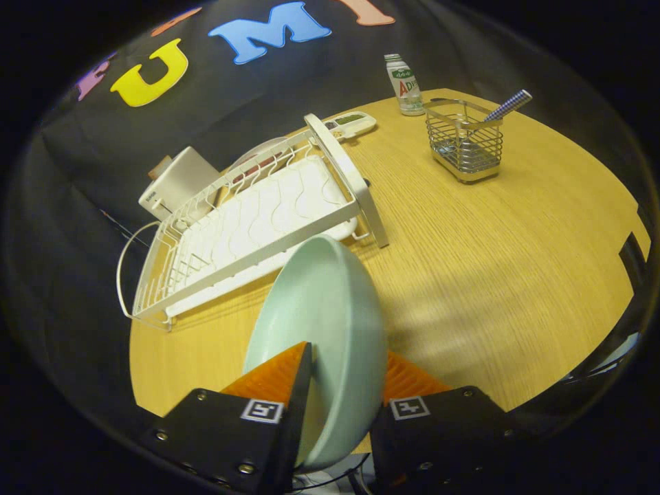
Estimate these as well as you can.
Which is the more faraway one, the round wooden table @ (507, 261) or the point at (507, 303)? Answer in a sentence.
Ranking the round wooden table @ (507, 261) and the point at (507, 303) by depth, the farther comes out as the round wooden table @ (507, 261).
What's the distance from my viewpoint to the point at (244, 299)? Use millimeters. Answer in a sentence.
The point at (244, 299) sits 266 millimeters from the camera.
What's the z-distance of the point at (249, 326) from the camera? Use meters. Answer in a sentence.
From where the picture was taken, the point at (249, 326) is about 0.237 meters away.
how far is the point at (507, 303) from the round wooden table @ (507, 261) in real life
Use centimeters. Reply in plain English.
Straight-line distance, the round wooden table @ (507, 261) to the point at (507, 303): 4.7 centimeters.
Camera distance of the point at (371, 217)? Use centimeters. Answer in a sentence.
The distance between the lens and the point at (371, 217) is 19.6 centimeters.
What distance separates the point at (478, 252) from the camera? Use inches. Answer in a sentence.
The point at (478, 252) has a depth from the camera of 7.0 inches.
